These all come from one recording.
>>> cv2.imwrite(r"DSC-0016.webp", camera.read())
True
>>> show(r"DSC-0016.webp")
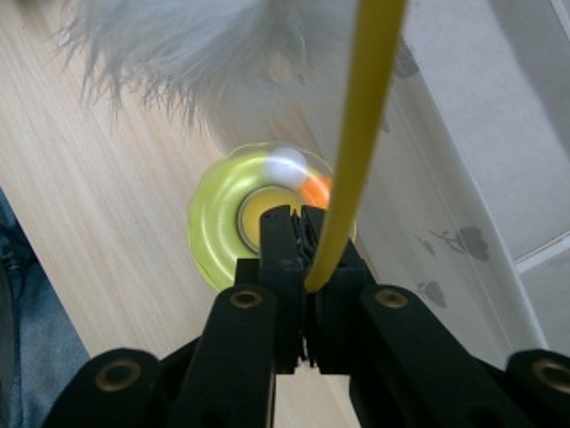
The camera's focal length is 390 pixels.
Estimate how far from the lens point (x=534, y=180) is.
Approx. 0.391 meters
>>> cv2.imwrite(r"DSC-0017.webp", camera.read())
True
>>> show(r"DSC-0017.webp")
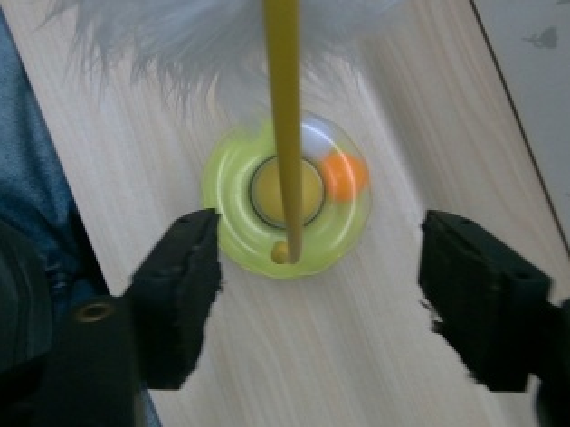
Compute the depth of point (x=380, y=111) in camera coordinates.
Approx. 0.254 meters
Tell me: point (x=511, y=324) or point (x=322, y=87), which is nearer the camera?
Point (x=511, y=324)
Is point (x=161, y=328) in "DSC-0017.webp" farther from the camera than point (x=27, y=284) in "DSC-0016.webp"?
No
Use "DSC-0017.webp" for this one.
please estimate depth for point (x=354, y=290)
Approx. 0.246 meters
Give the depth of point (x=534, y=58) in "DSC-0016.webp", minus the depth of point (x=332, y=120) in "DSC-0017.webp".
0.137 meters
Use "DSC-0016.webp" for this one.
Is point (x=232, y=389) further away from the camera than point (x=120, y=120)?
No
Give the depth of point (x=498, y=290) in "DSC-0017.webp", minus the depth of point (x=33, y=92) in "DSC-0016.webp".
-0.270 meters
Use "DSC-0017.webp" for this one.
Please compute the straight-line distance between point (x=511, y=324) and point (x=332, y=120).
Approx. 0.199 meters
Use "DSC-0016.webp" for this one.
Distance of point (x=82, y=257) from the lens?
Approx. 0.346 meters
